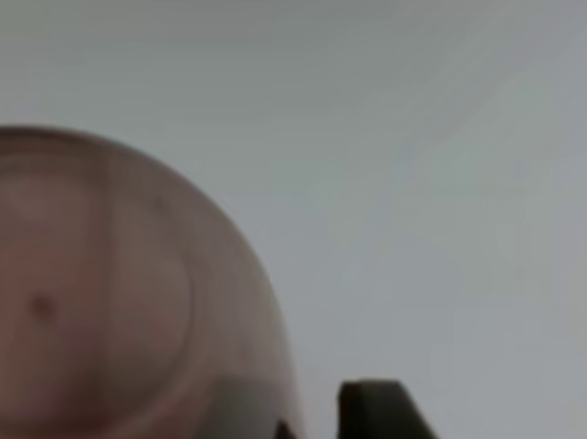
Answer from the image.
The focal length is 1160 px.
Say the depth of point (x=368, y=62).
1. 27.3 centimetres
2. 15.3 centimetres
1
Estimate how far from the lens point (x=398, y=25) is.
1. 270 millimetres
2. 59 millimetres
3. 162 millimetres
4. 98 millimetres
1
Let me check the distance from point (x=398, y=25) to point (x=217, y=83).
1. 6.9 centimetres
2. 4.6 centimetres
2
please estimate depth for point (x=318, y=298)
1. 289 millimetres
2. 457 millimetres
1
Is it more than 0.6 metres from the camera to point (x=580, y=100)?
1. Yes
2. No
2
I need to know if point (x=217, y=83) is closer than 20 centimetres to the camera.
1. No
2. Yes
1
